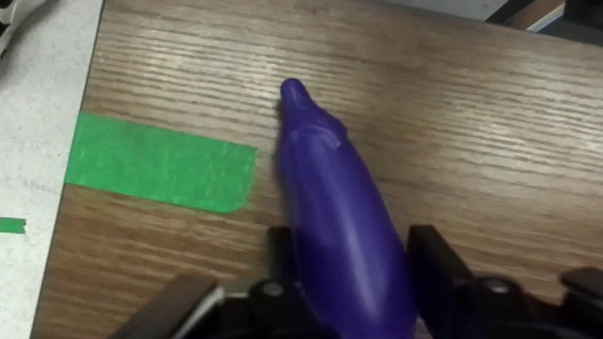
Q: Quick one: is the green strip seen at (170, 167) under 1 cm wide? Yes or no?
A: no
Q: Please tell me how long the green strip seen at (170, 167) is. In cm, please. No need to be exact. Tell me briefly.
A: Taking its longest dimension, the green strip seen at (170, 167) measures about 6 cm.
